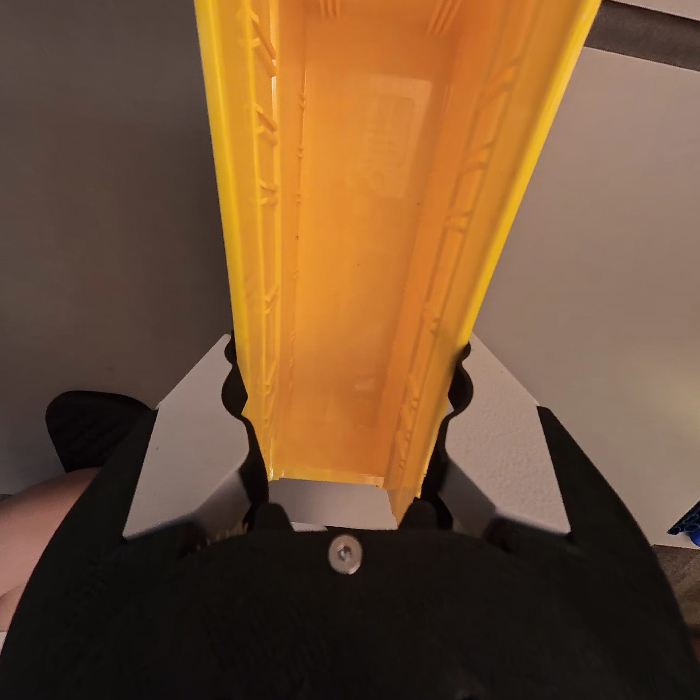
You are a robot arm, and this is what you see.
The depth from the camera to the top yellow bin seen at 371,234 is 199 millimetres.
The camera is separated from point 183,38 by 207 millimetres.
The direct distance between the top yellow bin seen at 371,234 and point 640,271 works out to 276 millimetres.
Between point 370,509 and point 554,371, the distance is 313 millimetres.
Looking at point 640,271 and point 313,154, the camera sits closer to point 313,154.
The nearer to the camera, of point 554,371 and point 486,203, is point 486,203.
